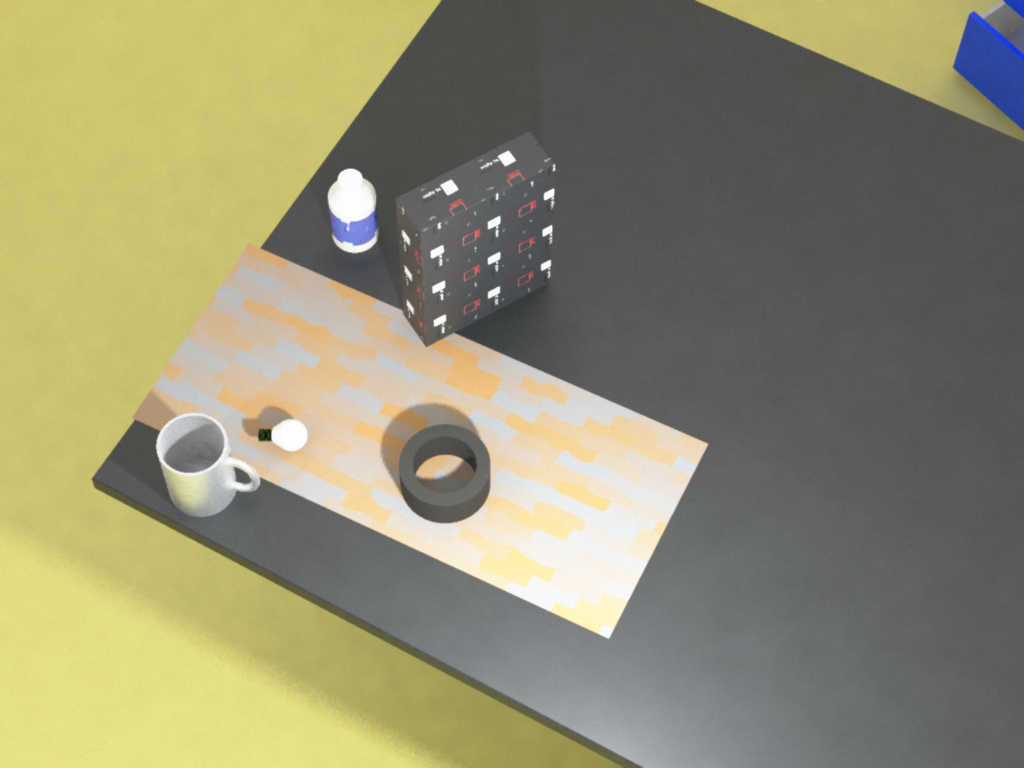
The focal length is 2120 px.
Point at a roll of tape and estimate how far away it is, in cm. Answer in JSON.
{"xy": [445, 445], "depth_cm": 255.5}
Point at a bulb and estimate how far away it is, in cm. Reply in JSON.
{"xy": [285, 435], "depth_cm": 254.8}
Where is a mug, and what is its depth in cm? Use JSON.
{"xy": [200, 465], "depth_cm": 256.3}
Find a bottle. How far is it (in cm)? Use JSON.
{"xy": [353, 212], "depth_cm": 264.4}
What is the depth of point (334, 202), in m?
2.647
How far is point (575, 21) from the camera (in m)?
2.906
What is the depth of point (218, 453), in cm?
255.0
